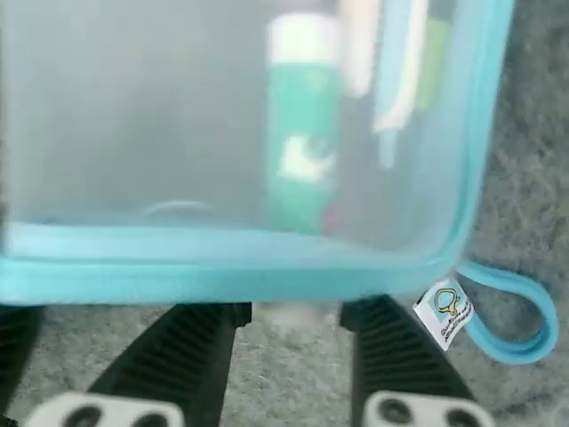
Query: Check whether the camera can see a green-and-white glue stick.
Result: yep
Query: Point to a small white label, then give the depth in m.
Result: <444, 308>, 0.204 meters
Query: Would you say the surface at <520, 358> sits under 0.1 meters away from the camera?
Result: nope
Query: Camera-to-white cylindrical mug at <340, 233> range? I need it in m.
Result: white cylindrical mug not found
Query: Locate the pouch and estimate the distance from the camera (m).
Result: <134, 132>, 0.146 meters
